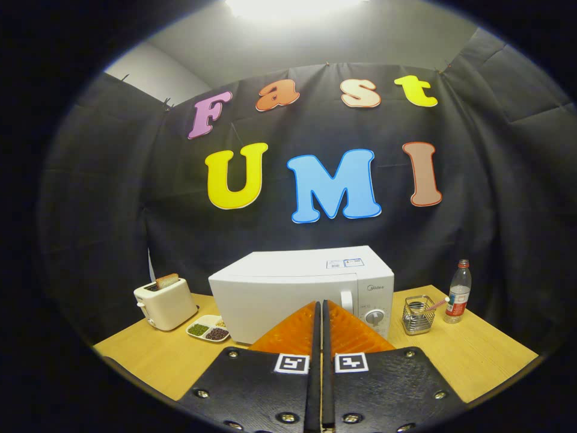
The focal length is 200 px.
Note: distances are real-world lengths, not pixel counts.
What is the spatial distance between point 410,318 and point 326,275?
26.7 centimetres

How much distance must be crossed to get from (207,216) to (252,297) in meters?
0.594

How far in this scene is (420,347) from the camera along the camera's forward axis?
27.8cm

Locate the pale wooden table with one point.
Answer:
(476,355)

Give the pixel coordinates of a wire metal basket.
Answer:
(418, 314)

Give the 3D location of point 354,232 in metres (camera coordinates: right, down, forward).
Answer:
(0.241, 0.066, 0.688)

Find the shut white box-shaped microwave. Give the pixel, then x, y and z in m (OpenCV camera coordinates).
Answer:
(302,291), at (0.021, 0.159, 0.339)

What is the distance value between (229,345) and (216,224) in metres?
0.573

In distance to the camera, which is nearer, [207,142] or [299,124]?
[299,124]

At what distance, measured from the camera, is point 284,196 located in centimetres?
77.0

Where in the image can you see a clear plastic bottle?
(458,291)

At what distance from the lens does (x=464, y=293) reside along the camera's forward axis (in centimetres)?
29.8

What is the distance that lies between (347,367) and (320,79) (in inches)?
43.11

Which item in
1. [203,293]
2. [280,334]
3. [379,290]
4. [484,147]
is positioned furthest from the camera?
[203,293]

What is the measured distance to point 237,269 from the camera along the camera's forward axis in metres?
0.451

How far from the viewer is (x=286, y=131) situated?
77.4 centimetres

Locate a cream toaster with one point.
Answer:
[166, 304]

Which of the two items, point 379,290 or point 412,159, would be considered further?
point 412,159

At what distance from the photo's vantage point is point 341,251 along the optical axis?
1.753 ft

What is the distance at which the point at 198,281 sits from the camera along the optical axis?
84.3cm

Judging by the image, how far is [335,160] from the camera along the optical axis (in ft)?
2.333

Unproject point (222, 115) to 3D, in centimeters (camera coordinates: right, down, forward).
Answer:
(-37.4, -60.5, 87.0)
